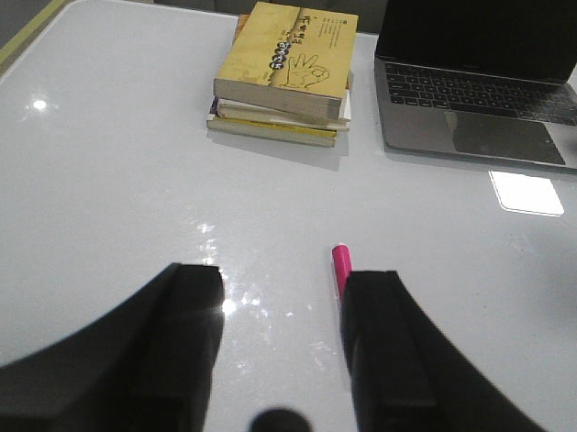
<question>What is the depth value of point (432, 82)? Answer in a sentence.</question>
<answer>From the viewpoint of this photo, point (432, 82) is 0.639 meters away.</answer>
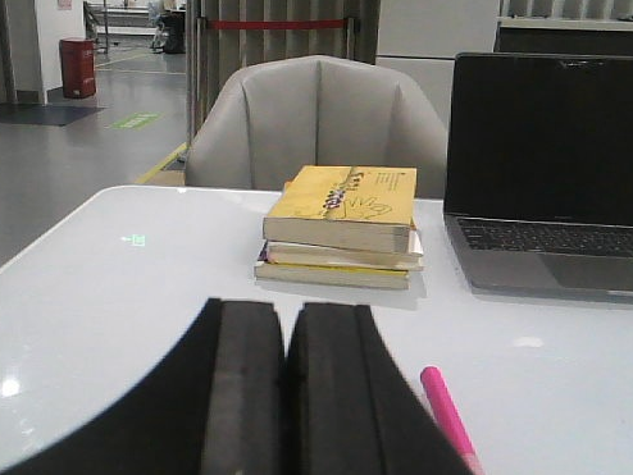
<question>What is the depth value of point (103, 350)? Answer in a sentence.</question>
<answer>From the viewpoint of this photo, point (103, 350) is 0.501 meters away.</answer>
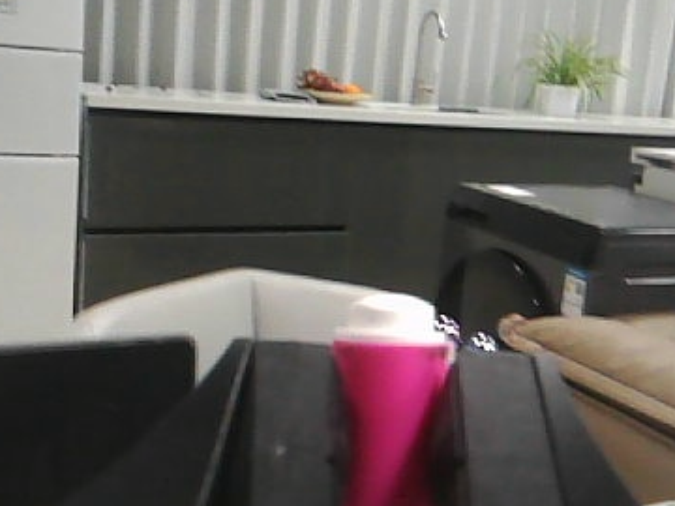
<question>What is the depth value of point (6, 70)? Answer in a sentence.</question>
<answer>From the viewpoint of this photo, point (6, 70) is 2.798 meters away.</answer>
